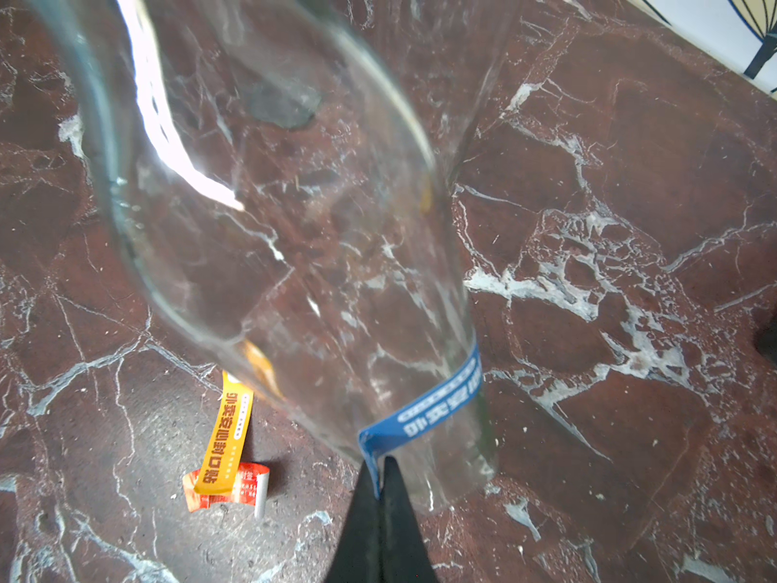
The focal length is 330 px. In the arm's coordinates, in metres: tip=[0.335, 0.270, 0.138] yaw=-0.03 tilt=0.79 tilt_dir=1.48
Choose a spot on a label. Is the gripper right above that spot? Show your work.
Label: at (225, 448)
Going straight down, the gripper lands at: (367, 436)
Offset right in the image ≈ -0.088 m
Offset up in the image ≈ -0.006 m
Image right, in the arm's axes = (cos(yaw), sin(yaw)) = (cos(-0.03), sin(-0.03)) = (1.000, -0.030)
Image up, in the arm's axes = (-sin(yaw), cos(yaw)) = (0.030, 1.000)
Move = offset right × image right + offset up × image up = -0.088 × (1.000, -0.030) + (-0.006) × (0.030, 1.000) = (-0.088, -0.003) m
New position = tip + move = (0.335, 0.270) + (-0.088, -0.003) = (0.247, 0.267) m
Distance to move = √((-0.088)² + (-0.003)²) = 0.088 m
Lined up (within 0.02 m)? 0.088 ≥ 0.02, so no
